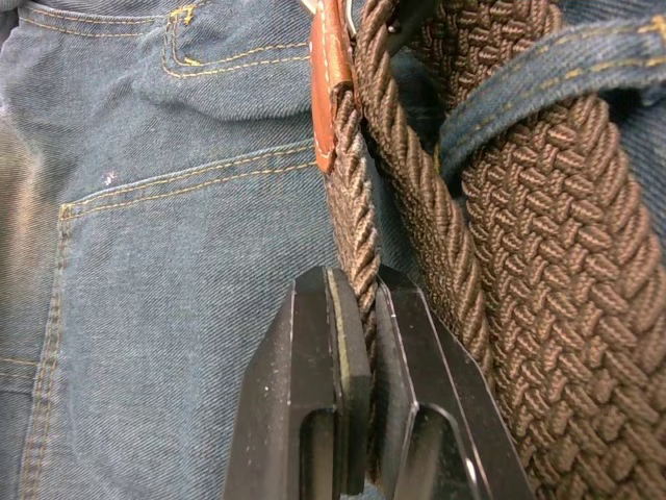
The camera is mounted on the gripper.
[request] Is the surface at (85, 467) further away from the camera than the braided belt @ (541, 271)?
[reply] Yes
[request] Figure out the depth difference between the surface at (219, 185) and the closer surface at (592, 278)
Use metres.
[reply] 0.076
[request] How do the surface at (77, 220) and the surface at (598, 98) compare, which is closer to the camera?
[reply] surface at (598, 98)
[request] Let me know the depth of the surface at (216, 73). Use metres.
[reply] 0.155
